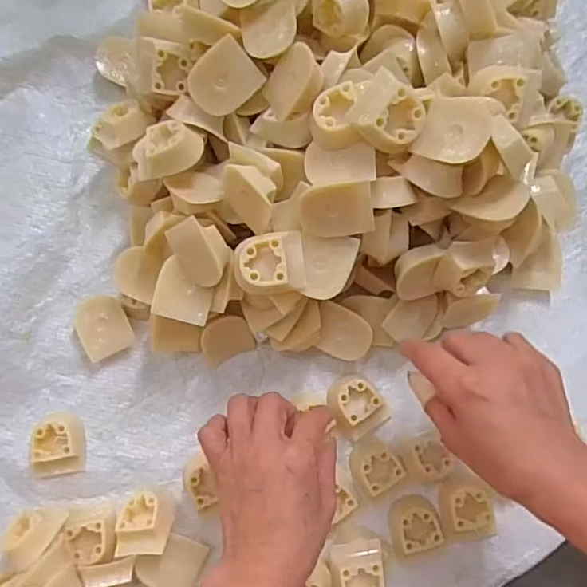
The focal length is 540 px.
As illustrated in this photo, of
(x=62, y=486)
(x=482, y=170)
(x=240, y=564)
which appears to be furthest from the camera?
(x=62, y=486)

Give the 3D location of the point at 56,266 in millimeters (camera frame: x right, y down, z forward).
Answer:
(-193, -22, 436)

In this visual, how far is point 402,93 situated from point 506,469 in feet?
0.741

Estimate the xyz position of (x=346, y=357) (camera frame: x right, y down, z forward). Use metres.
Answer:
(0.041, 0.050, 0.417)

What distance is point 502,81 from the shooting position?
358 mm

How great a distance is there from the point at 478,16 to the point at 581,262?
21.8cm

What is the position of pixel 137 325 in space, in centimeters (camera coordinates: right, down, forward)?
(-12.4, 2.6, 42.6)

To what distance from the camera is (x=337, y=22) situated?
372 millimetres

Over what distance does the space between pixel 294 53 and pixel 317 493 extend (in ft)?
0.926

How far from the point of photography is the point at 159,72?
1.257ft

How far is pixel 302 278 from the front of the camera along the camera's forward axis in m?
0.349

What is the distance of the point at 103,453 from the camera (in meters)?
0.415

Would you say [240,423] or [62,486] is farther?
[62,486]

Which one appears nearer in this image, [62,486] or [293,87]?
[293,87]

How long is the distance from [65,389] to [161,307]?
0.419ft

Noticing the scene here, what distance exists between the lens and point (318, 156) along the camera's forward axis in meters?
0.360

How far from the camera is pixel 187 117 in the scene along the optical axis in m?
0.374

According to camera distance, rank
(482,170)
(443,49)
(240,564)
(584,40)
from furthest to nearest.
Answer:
(584,40), (443,49), (482,170), (240,564)

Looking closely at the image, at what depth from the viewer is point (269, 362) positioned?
43.3 centimetres

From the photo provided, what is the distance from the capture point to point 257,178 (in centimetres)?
34.7

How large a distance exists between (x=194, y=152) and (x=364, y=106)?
0.120 metres

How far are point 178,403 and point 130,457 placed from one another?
0.054 metres

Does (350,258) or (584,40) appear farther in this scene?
(584,40)
